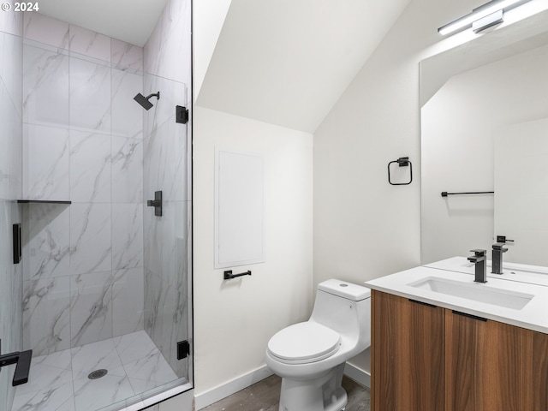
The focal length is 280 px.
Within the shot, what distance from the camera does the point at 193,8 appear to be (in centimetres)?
177

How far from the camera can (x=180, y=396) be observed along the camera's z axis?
168cm

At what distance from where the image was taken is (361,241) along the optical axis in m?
2.01

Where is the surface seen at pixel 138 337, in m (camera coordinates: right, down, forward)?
(-0.95, 0.92, 1.95)

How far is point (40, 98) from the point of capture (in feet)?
5.18

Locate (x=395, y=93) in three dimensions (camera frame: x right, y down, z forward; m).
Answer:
(0.79, -0.72, 1.81)

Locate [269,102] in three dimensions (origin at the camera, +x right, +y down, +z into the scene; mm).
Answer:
(-33, -728, 1972)

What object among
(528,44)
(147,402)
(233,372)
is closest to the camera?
(528,44)

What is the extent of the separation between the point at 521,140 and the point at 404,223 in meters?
0.70

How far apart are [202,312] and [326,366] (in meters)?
0.81

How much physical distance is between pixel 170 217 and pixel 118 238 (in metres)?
0.39

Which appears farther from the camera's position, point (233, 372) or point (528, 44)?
point (233, 372)

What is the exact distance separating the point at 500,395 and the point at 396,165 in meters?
1.25

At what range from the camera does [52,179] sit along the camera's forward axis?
166 centimetres

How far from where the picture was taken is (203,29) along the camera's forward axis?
167 cm

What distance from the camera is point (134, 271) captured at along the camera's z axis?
1963 millimetres

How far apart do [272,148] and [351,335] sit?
55.0 inches

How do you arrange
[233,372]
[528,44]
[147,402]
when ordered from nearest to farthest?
[528,44] < [147,402] < [233,372]

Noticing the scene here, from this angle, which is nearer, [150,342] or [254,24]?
[254,24]

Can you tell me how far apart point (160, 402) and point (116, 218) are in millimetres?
1162

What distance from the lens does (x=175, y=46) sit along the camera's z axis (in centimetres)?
200

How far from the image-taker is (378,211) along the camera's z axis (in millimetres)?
1906
